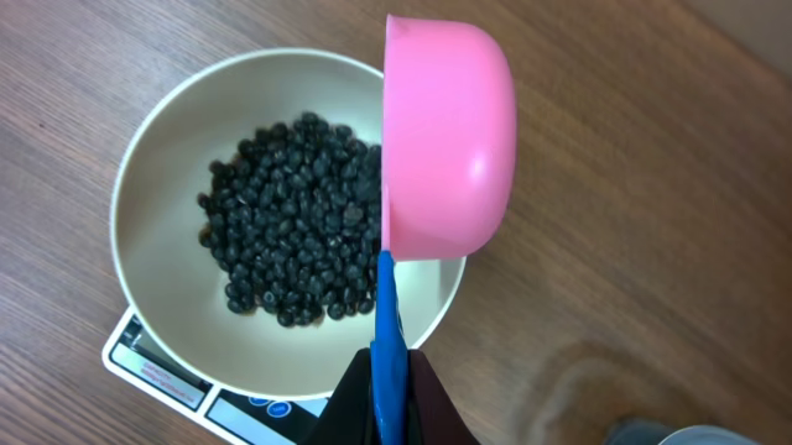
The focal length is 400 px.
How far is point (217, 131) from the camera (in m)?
0.22
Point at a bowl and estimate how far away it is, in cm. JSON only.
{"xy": [267, 360], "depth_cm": 21.2}
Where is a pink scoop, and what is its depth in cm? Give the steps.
Position in the image: (449, 137)
Edges: (384, 138), (515, 138)
Size in the image = 515 - 384 = 131 px
True size ≈ 3.8 cm
Depth = focal length × true size / size in the image = 400 × 3.8 / 131 = 11.6 cm
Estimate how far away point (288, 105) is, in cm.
23.4
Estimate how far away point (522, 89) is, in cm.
31.3
